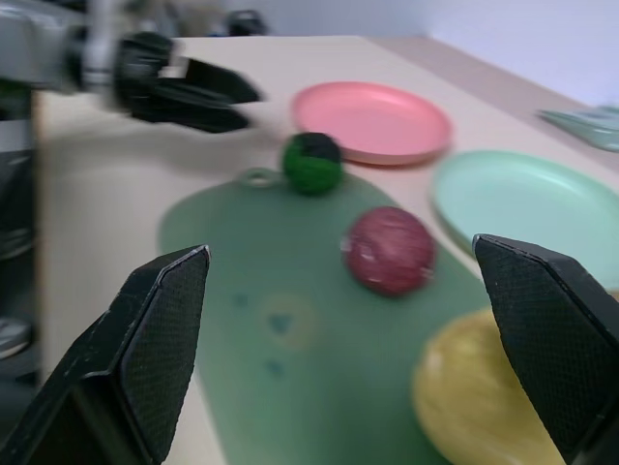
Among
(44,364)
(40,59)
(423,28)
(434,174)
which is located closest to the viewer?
(44,364)

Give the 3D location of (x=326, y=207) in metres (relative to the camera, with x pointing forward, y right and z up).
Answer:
(0.335, 0.019, 0.021)

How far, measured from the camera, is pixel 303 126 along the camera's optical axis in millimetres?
436

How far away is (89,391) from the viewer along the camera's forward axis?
5.4cm

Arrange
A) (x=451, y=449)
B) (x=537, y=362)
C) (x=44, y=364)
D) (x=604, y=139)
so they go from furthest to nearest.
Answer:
(x=604, y=139) → (x=44, y=364) → (x=451, y=449) → (x=537, y=362)

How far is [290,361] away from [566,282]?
0.176m

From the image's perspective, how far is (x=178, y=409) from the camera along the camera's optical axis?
76 millimetres

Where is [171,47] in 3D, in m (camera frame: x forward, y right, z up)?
(0.290, -0.102, 0.140)

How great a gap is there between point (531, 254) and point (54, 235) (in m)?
0.308

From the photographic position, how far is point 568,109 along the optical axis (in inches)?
23.16

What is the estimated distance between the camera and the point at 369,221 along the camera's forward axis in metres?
0.251

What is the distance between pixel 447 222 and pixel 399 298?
89 mm

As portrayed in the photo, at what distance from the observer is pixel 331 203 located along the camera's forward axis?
0.339 meters

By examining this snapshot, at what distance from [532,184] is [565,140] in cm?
17.0

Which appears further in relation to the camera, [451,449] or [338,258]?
[338,258]

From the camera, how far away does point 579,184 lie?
37.7cm

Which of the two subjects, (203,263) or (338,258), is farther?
(338,258)

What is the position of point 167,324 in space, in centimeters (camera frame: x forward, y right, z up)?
(7.2, -2.6, -1.7)

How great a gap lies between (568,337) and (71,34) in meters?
0.324

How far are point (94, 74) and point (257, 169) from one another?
154 mm

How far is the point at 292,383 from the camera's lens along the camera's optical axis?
0.212 meters

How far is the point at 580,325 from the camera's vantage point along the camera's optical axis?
0.209 feet

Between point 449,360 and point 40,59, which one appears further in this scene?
point 40,59
